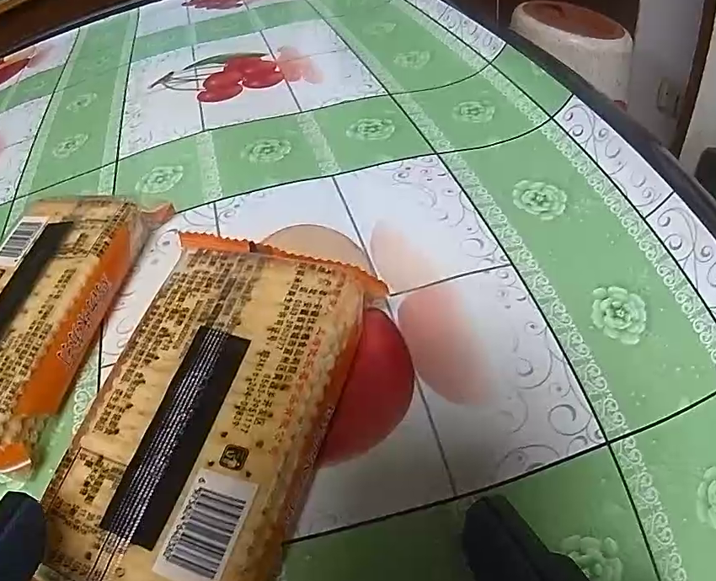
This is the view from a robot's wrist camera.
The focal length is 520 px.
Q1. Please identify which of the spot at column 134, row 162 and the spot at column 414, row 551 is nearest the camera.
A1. spot at column 414, row 551

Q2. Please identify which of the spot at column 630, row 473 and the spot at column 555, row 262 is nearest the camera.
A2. spot at column 630, row 473

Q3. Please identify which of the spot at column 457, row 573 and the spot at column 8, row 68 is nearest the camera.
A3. spot at column 457, row 573

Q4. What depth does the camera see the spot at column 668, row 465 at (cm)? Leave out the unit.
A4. 12

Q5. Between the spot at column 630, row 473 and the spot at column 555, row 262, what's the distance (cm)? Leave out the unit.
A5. 7

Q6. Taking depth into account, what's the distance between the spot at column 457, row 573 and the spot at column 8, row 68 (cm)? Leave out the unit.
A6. 50

